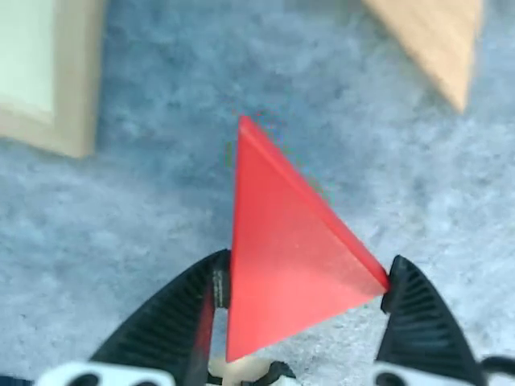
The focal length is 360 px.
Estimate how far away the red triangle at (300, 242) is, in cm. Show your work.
Actual size ≈ 3.9 cm
Edges: (233, 239), (364, 246)
Size in the image = √((364 − 233)² + (246 − 239)²) = 131 px
Distance from the camera = focal length × actual size / size in the image = 360 × 3.9 / 131 = 10.7 cm
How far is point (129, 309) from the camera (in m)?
0.163
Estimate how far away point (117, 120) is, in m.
0.121
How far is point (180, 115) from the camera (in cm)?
11.9
